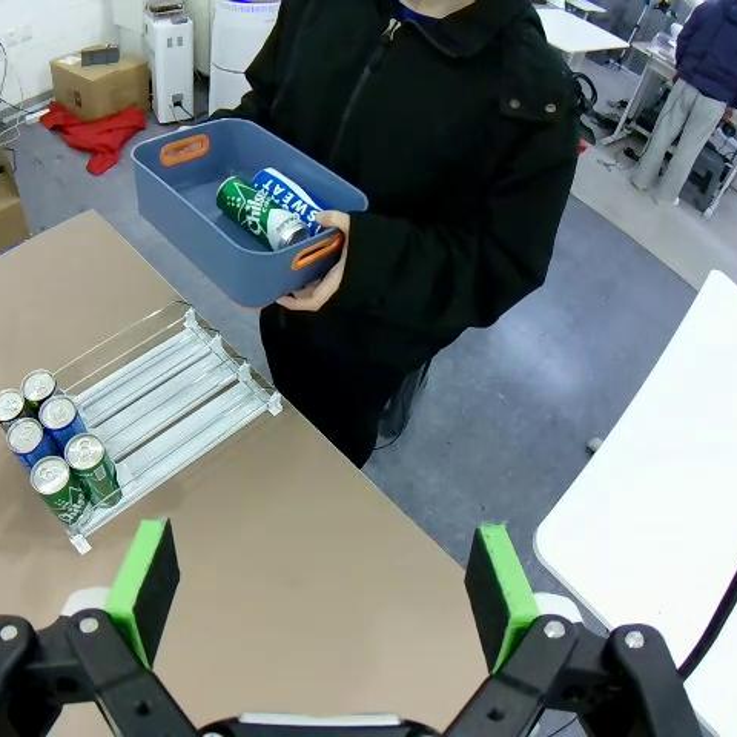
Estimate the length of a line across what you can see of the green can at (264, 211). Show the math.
Actual size ≈ 5.1 cm
Edge pixels: (250, 232), (273, 199)
Size in pixels = √((273 − 250)² + (232 − 199)²) = 40 px
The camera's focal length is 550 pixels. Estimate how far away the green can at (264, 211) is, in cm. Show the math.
Distance from the camera = focal length × actual size / size in pixels = 550 × 5.1 / 40 = 70.1 cm
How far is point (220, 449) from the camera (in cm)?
82.4
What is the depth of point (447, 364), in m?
2.09
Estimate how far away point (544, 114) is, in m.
0.54
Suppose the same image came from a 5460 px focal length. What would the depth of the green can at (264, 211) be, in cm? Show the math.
Distance from the camera = focal length × actual size / size in pixels = 5460 × 5.1 / 40 = 696.1 cm
